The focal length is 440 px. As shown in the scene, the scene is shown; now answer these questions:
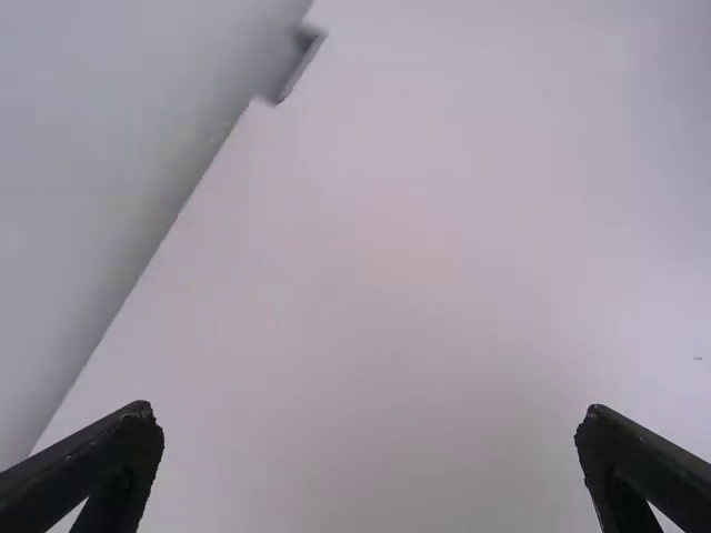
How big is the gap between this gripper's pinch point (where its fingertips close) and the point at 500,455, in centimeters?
14.2

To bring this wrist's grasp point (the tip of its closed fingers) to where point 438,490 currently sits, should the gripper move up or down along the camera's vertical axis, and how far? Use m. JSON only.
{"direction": "down", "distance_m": 0.075}

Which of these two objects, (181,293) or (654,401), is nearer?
(654,401)

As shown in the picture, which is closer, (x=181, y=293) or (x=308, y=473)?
(x=308, y=473)

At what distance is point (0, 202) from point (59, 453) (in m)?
0.274

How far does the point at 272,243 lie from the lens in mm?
293

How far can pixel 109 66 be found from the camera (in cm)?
27.4

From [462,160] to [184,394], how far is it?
0.235m

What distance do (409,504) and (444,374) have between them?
68 millimetres

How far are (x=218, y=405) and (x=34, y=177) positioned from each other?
18.6 centimetres

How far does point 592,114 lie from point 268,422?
0.253 meters

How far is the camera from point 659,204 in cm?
20.6

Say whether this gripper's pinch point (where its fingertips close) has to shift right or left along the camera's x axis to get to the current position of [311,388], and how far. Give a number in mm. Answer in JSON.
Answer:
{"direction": "left", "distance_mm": 32}

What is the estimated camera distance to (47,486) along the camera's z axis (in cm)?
6.3

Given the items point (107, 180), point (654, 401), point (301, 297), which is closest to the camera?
point (654, 401)

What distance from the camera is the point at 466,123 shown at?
0.843 ft

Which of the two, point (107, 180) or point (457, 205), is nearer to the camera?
point (457, 205)

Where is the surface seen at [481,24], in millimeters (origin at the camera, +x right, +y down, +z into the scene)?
(73, -153, 268)

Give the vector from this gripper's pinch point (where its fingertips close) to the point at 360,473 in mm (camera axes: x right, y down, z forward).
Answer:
(-3, 75, 138)

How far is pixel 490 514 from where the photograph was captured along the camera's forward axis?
0.668ft

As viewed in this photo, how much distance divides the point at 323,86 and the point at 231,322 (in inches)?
7.00

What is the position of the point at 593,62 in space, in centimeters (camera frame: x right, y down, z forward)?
(12.5, -11.4, 23.5)

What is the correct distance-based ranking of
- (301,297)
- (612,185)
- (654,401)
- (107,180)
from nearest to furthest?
(654,401)
(612,185)
(301,297)
(107,180)

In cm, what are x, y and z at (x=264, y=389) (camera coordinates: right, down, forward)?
(-6.2, 7.3, 26.8)

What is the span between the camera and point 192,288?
312 millimetres

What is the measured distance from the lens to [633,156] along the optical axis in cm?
21.6

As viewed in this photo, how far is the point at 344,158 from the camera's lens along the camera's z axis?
0.286 meters
